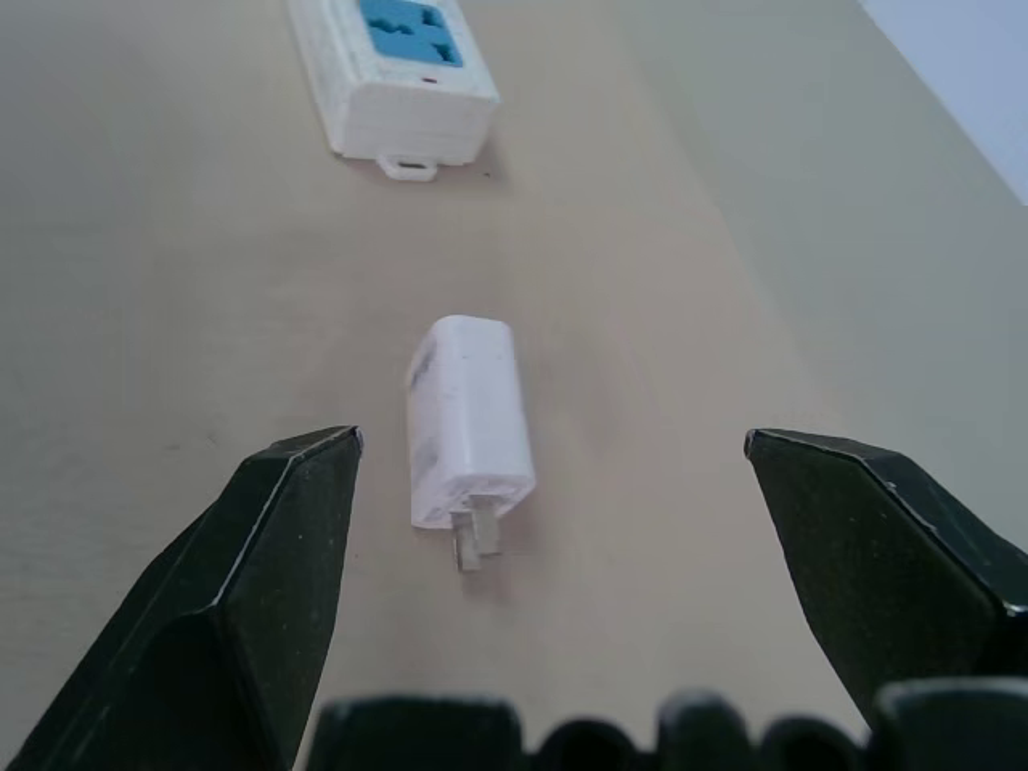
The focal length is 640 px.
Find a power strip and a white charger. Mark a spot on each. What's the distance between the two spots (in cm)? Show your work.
Power strip: pixel (402, 81), depth ≈ 20.3 cm
White charger: pixel (473, 473), depth ≈ 14.4 cm
Difference across the image ≈ 12.1 cm
Depth difference = 20.3 - 14.4 = 5.9 cm
Distance = sqrt(difference across the image^2 + depth difference^2) = sqrt(12.1^2 + 5.9^2) = 13.5 cm
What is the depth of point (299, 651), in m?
0.073
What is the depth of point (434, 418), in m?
0.157
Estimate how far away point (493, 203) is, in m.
0.242
